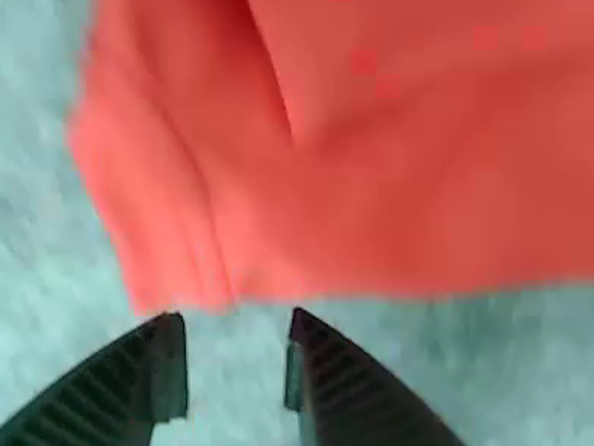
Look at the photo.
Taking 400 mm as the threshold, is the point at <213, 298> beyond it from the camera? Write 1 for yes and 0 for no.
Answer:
0
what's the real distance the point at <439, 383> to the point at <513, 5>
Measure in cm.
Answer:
11.3
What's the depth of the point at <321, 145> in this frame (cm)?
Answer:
17.1
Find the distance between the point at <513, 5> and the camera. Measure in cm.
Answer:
16.0
